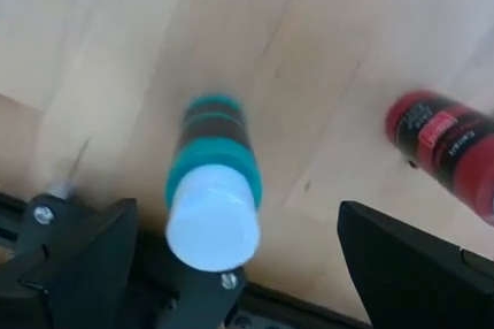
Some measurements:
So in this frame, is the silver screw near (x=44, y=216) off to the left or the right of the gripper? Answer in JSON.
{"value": "left"}

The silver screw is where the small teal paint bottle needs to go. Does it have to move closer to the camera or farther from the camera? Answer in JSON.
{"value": "farther"}

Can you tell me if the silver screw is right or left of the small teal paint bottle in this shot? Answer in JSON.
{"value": "left"}

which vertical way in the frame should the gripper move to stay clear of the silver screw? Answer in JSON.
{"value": "up"}

